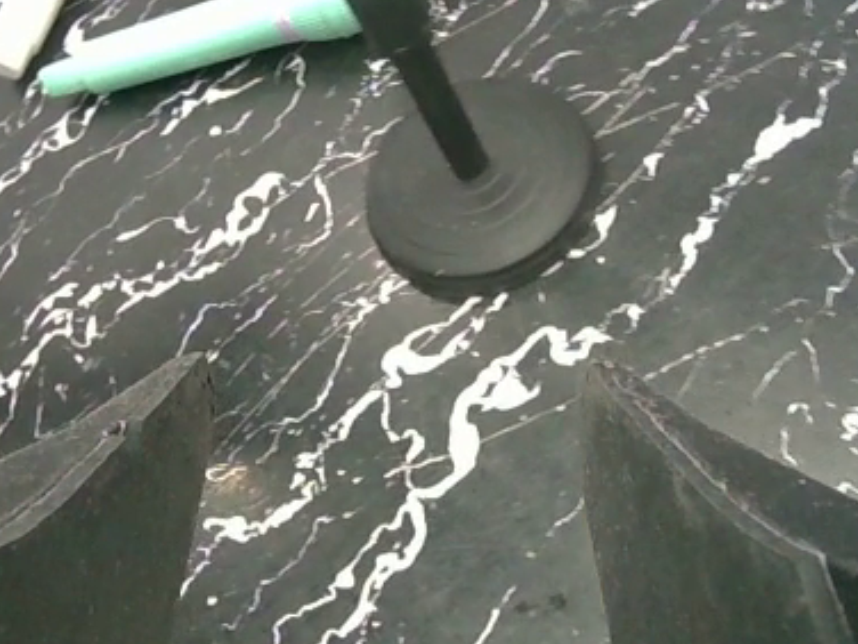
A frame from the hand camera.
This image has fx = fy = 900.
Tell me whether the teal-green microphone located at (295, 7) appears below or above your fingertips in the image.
Above.

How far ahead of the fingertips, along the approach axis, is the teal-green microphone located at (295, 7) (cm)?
32.2

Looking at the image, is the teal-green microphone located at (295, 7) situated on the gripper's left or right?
left

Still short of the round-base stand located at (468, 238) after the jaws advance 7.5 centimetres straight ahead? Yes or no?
Yes.

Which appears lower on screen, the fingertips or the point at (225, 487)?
The point at (225, 487).

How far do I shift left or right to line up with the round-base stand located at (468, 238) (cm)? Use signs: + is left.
-3.1

